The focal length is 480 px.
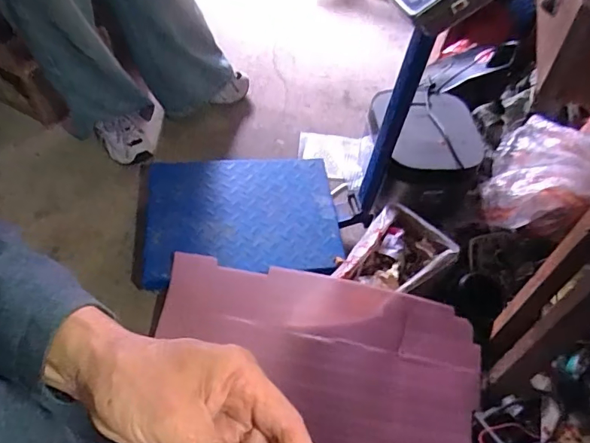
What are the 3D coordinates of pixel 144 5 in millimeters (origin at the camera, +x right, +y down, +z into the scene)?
(-328, -472, 1071)

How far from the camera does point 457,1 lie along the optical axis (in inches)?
27.24

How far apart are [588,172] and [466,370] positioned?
507mm

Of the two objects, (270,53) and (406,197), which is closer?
(406,197)

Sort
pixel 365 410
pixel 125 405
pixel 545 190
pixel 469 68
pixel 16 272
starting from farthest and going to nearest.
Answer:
1. pixel 469 68
2. pixel 545 190
3. pixel 365 410
4. pixel 16 272
5. pixel 125 405

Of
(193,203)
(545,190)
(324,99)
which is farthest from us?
(324,99)

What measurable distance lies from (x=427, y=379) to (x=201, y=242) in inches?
21.75

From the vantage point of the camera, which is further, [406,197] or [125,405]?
[406,197]

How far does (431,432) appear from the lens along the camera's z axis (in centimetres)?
83.2

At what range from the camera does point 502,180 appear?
3.557ft

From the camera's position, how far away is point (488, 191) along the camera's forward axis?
3.590 ft

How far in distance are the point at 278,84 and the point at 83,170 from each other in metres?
0.648

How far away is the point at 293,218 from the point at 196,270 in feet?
0.941

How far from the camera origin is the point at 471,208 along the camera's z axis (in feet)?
4.318

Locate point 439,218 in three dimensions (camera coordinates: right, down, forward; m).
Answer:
(0.388, -0.007, 1.289)

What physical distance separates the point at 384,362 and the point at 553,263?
0.339 metres

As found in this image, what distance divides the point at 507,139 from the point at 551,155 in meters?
0.108

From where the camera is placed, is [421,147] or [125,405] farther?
[421,147]

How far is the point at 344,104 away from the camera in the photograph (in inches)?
61.39

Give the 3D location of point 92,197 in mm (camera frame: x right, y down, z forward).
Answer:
(-524, -61, 1271)

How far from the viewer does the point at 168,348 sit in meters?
0.277

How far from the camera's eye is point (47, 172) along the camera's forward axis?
134.0cm

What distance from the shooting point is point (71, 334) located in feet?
0.931
